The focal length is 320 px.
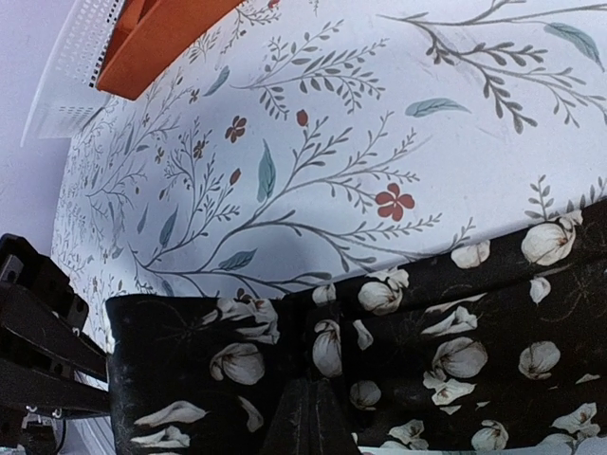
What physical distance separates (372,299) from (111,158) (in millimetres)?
331

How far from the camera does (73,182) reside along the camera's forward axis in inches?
17.19

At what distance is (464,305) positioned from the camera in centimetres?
8.3

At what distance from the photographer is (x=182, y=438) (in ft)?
0.235

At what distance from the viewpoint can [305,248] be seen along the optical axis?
0.135 m

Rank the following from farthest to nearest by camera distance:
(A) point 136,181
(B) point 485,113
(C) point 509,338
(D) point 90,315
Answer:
(D) point 90,315 > (A) point 136,181 > (B) point 485,113 > (C) point 509,338

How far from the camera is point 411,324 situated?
91mm

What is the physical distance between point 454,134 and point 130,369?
5.05 inches

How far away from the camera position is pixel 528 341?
70mm

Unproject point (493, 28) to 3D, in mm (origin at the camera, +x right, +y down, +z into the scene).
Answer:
(73, -76, 95)

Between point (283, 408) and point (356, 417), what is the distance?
0.042 meters

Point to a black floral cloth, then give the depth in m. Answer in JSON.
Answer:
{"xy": [190, 370], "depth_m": 0.083}

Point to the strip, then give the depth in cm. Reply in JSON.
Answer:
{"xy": [474, 351], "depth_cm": 7.8}

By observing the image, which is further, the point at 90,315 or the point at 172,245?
the point at 90,315

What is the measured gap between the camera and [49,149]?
1.692 ft

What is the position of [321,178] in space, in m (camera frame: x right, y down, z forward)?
(0.007, -0.020, 0.135)

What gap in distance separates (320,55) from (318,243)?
93mm

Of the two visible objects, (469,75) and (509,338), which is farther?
(469,75)

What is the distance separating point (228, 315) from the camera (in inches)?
3.88
